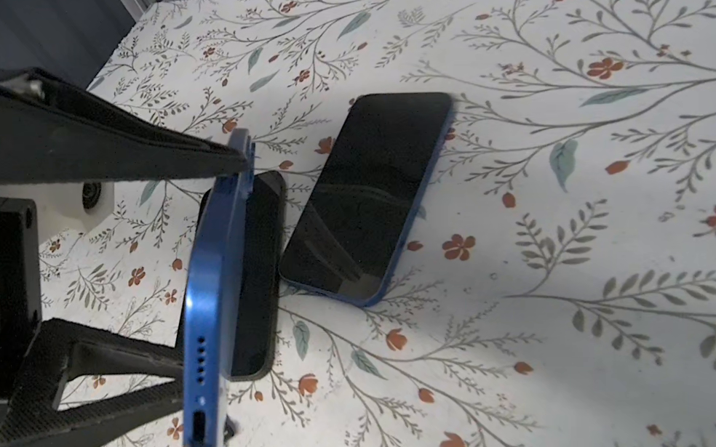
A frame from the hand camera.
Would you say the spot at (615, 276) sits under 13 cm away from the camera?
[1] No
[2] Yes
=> 1
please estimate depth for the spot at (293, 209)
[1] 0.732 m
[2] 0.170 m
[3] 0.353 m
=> 3
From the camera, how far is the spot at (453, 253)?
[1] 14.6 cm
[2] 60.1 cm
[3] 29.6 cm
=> 3
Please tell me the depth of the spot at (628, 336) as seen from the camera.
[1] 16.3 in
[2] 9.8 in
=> 2
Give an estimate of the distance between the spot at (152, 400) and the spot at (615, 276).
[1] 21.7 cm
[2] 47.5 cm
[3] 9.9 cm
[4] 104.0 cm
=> 1
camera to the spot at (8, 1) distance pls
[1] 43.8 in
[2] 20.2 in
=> 2
